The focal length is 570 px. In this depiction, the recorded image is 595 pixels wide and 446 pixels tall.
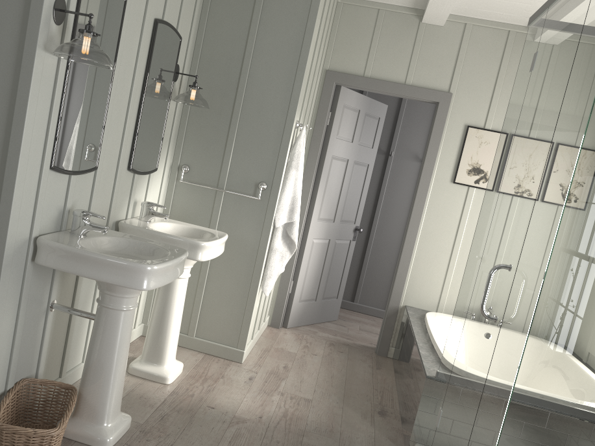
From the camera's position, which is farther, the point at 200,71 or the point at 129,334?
the point at 200,71

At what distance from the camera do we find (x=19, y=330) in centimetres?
237

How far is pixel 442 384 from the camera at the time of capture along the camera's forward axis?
2.92 metres

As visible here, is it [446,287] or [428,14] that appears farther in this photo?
[446,287]

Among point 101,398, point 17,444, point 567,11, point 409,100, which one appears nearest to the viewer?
point 17,444

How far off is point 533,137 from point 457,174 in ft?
7.54

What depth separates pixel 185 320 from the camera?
12.9 ft

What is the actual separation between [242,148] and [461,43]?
2011 millimetres

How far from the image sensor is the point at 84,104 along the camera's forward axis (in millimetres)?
2479

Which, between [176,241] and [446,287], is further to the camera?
[446,287]

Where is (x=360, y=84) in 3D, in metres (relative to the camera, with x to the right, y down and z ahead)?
(0.50, -1.11, 4.65)

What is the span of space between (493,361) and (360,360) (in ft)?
8.16

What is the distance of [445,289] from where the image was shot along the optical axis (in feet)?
15.5

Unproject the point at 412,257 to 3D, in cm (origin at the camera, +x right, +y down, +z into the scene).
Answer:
(93, 28, 473)

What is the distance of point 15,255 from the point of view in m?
2.24

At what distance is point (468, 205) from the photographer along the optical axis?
183 inches

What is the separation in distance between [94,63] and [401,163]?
13.6ft

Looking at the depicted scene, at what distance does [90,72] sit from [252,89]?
1.44 metres

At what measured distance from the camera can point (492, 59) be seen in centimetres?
455

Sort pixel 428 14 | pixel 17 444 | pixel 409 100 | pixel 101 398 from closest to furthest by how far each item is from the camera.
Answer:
pixel 17 444, pixel 101 398, pixel 428 14, pixel 409 100

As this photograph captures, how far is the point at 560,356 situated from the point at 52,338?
219cm

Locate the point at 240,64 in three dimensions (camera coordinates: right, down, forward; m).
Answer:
(-0.37, -1.04, 3.76)

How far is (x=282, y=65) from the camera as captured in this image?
3724mm
